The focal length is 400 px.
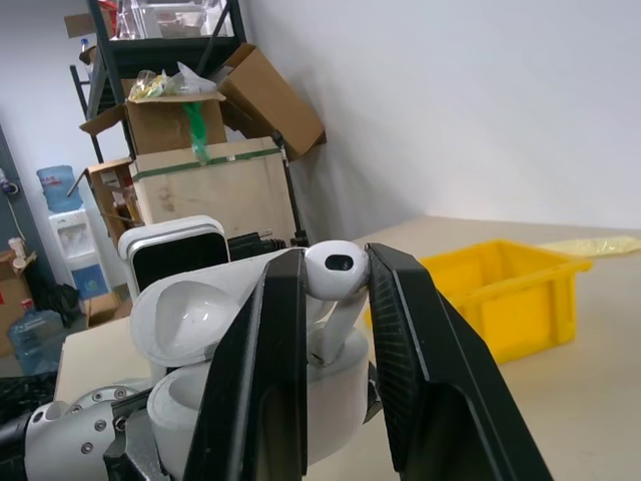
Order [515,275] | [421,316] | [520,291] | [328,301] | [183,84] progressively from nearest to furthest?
[421,316] < [328,301] < [520,291] < [515,275] < [183,84]

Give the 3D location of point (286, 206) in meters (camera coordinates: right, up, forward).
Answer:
(-0.079, 0.093, 1.136)

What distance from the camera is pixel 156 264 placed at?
18.2 cm

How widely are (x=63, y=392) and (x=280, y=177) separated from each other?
76.2 cm

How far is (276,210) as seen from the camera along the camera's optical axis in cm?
112.2

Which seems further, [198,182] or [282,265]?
[198,182]

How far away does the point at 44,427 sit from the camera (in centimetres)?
20.4

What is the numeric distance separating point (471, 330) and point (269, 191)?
1.061m

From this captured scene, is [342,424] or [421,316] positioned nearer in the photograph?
[421,316]

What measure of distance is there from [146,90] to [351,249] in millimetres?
1025

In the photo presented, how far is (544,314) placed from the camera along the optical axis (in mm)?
364

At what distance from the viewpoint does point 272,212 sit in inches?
43.93

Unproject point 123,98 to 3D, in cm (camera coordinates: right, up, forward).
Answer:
(-54.4, 40.2, 111.6)

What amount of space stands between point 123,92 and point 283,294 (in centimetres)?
125.4

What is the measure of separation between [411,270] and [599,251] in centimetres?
62.7

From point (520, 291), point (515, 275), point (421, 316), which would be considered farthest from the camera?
point (515, 275)

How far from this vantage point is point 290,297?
0.071m

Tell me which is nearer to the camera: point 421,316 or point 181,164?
point 421,316

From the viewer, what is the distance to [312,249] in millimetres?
96

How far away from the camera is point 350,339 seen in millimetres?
109

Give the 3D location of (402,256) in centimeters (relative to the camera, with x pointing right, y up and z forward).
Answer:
(1.9, -0.4, 8.7)

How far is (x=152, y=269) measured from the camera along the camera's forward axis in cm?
18.2

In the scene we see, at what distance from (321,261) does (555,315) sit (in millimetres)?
356
